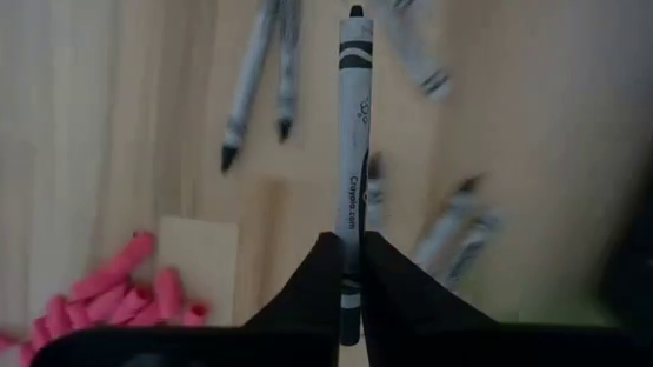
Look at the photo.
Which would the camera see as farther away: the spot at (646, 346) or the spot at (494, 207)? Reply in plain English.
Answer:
That's the spot at (494, 207).
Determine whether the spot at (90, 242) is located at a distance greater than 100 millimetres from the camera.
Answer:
yes
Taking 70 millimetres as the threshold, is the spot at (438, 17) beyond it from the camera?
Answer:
yes
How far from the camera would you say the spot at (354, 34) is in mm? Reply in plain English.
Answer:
That's 91 millimetres.
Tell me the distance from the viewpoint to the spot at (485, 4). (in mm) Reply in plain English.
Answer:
182 millimetres or so.
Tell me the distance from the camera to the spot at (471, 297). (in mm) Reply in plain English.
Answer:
The spot at (471, 297) sits about 195 millimetres away.
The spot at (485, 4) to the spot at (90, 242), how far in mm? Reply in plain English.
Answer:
About 232 millimetres, straight-line.
